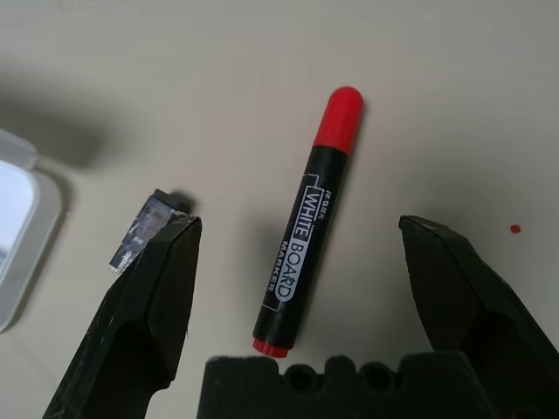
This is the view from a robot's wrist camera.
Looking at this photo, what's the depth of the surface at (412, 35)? 16.3 cm
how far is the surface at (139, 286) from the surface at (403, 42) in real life 15.9 cm
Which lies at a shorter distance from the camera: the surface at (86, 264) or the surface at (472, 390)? the surface at (472, 390)
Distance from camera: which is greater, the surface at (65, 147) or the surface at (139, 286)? the surface at (65, 147)
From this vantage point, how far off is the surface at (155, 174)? 17.1 cm
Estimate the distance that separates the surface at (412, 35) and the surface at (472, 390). 16.0 cm
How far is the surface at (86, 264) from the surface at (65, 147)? 6.4 cm
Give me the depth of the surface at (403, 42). 16.4 cm
